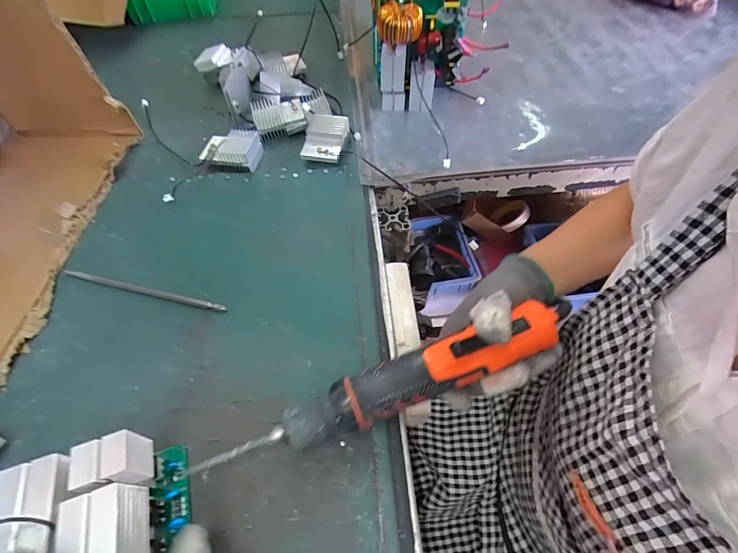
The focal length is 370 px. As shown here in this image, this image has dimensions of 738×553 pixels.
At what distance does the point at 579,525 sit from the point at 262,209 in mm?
416

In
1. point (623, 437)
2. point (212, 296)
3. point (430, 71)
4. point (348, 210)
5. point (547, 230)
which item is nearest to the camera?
point (623, 437)

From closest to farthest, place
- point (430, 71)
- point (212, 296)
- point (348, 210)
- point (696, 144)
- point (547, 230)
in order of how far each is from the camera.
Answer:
point (696, 144), point (212, 296), point (348, 210), point (430, 71), point (547, 230)

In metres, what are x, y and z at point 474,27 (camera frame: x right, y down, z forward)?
(0.204, -0.484, 0.711)

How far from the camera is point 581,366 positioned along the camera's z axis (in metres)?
0.29

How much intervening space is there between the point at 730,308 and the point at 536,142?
0.38 m

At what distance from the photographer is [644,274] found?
25.2cm

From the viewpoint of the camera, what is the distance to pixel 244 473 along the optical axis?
0.28 metres

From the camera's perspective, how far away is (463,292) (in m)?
0.83

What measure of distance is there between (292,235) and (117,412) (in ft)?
0.73

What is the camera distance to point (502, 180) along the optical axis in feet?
1.54

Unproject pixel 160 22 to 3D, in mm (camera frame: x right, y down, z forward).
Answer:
(-401, -488, 704)

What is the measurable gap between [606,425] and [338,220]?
0.30 m

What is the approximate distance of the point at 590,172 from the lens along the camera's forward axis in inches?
18.76

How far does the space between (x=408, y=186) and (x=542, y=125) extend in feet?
0.76

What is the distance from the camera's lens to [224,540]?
0.26 metres

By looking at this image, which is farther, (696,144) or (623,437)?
(696,144)

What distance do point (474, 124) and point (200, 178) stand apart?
0.38 m

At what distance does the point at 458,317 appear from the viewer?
320 mm

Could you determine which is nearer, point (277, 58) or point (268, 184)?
point (268, 184)

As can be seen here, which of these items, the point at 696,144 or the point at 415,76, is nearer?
the point at 696,144

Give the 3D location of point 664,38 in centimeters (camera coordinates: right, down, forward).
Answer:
(55.5, -44.7, 68.8)

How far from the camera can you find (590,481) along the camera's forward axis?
25.2 centimetres
